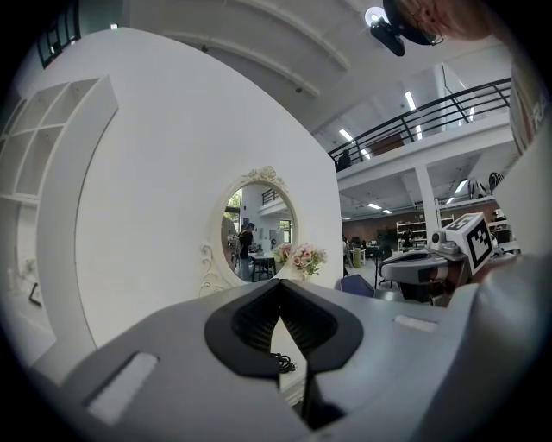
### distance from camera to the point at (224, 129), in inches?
Roughly 25.0 inches

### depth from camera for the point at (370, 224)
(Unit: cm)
Roughly 514.3 centimetres

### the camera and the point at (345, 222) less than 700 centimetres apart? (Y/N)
Y

